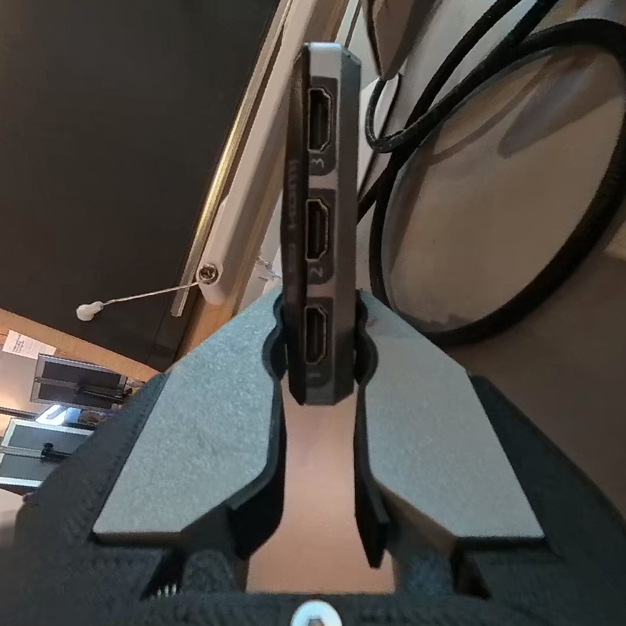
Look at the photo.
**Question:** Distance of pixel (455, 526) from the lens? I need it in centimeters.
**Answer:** 6.3 cm

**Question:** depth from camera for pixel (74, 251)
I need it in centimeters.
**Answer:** 28.0 cm

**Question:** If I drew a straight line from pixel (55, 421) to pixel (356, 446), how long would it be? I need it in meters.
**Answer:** 2.668 m

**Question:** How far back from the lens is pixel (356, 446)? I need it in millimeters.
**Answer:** 78 mm

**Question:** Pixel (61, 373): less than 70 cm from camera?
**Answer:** no

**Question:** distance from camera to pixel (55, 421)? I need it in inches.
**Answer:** 90.3 in

